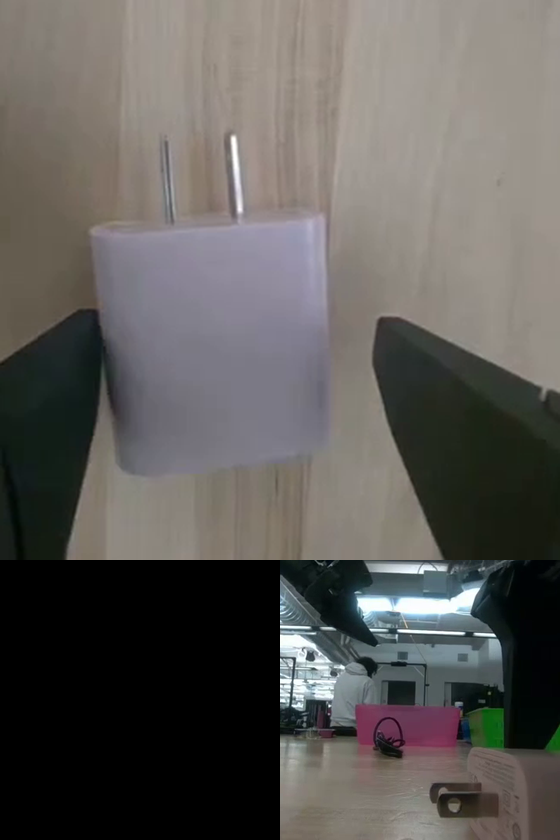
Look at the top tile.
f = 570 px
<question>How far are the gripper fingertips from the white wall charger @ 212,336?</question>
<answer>The Euclidean distance from the gripper fingertips to the white wall charger @ 212,336 is 18 millimetres.</answer>
